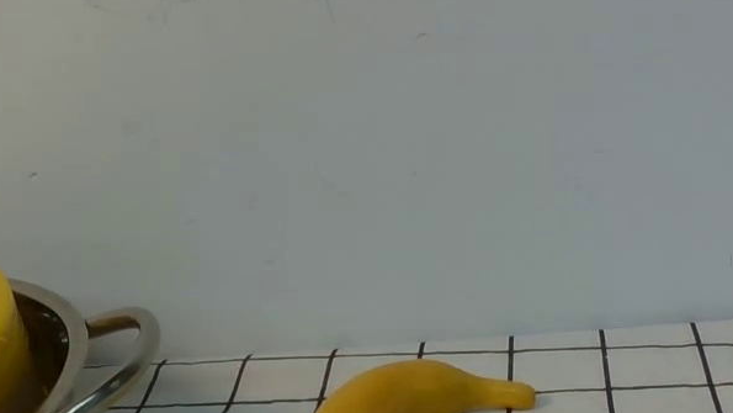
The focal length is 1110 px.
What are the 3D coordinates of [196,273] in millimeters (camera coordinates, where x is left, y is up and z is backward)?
(93, -36, -608)

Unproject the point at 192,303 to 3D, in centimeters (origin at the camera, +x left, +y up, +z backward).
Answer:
(9.6, -5.4, -61.6)

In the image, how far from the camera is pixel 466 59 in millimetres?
556

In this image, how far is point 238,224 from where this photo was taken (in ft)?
1.959

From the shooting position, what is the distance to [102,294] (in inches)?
24.33

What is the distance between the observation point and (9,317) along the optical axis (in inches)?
18.07

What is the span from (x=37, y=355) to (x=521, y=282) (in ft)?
0.827

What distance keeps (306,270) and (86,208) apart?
121 mm

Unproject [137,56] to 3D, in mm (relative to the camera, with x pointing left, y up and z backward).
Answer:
(114, 75, -569)

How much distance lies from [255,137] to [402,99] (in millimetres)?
78

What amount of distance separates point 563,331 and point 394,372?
13.2 centimetres

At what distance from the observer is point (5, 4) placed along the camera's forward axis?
0.566 metres

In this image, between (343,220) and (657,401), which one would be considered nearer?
(657,401)

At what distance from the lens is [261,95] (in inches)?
22.49

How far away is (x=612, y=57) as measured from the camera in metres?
0.550

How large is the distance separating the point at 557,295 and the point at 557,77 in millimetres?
119

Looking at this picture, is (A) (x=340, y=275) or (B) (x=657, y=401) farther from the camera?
(A) (x=340, y=275)

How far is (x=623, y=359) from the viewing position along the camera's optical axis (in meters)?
0.560

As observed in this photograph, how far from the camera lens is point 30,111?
58.5 centimetres

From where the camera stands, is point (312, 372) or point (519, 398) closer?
point (519, 398)

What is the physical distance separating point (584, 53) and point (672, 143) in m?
0.065
